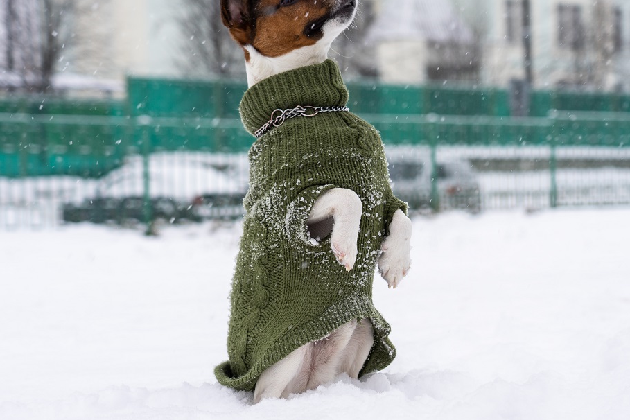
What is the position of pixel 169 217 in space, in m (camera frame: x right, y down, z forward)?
(-1.94, 0.10, 9.87)

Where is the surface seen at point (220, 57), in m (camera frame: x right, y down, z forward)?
(-2.53, -4.11, 19.79)

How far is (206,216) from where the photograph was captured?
9.86 meters

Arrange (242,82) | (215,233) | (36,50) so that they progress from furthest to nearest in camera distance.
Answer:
1. (36,50)
2. (242,82)
3. (215,233)

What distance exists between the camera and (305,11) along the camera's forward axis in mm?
2872

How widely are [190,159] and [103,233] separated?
4.87ft

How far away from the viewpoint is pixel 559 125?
11.9 m

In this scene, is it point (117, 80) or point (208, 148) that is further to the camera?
point (117, 80)

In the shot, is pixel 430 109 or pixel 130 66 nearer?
pixel 430 109

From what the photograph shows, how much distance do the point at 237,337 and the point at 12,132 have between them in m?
8.31

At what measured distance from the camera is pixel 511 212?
11309mm

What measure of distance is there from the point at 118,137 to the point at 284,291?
7937 mm

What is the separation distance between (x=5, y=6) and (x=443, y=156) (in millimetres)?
13758

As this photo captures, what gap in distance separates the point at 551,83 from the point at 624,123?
15167 millimetres

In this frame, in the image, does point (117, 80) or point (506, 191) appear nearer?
point (506, 191)

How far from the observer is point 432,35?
22.5 meters

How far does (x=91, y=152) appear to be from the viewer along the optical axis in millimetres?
10187

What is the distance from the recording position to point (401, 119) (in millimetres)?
10883

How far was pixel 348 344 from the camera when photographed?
307 centimetres

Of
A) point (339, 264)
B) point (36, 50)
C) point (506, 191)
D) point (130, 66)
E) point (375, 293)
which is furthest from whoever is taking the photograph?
point (130, 66)

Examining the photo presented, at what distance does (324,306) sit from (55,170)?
8.29 metres

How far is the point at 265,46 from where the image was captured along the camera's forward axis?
293 cm

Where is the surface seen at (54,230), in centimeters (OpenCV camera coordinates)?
(-346, 27, 991)
